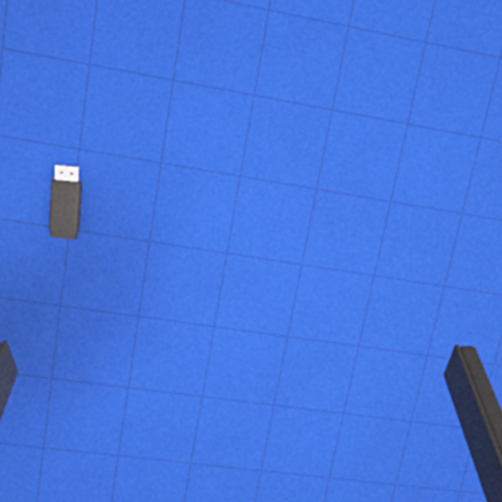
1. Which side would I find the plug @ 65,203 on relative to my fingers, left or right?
left
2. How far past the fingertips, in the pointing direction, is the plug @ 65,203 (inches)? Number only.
8.2
